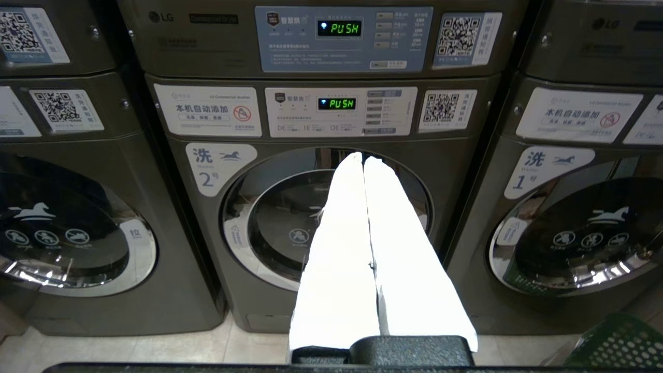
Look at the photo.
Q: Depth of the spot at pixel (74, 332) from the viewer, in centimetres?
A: 119.1
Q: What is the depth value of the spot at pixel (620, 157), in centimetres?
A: 71.0
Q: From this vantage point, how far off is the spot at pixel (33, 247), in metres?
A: 0.896
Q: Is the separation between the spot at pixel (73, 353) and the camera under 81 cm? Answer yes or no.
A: No
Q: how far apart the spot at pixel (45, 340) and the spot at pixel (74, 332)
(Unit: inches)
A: 5.1
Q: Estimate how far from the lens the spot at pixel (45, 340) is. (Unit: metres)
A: 1.214
